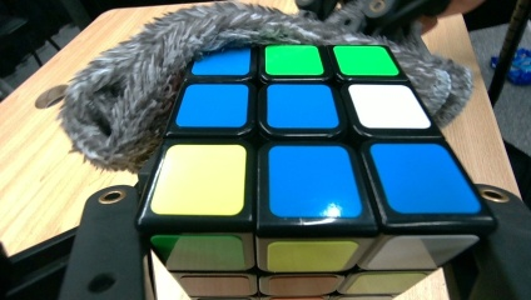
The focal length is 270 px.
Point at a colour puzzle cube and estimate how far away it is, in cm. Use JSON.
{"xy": [312, 201], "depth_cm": 5.9}
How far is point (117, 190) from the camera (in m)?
0.079
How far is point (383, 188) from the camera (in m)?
0.061
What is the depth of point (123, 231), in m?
0.063
